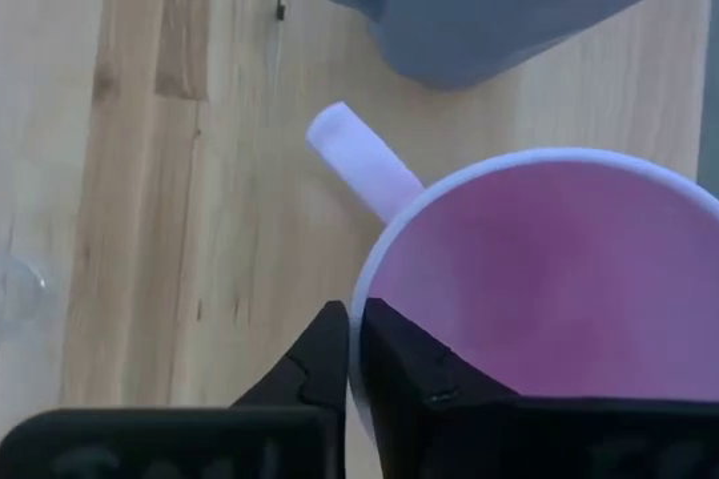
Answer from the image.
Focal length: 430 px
How far do the arm's fingertips sit from the pink mug @ x=551, y=258? Roughly is fine. About 3 inches straight-line.
